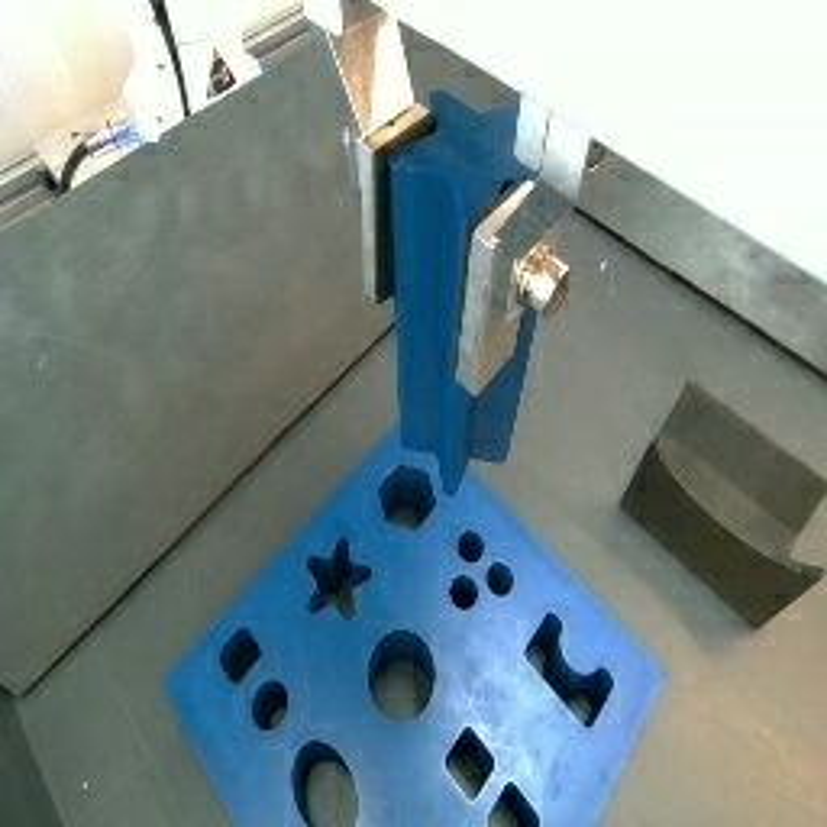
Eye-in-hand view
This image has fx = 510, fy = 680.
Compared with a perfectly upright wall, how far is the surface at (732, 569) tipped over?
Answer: 1°
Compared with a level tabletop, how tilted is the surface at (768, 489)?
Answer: 23°
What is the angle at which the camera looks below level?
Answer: 53°
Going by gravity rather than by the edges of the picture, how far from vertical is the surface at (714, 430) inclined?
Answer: 74°
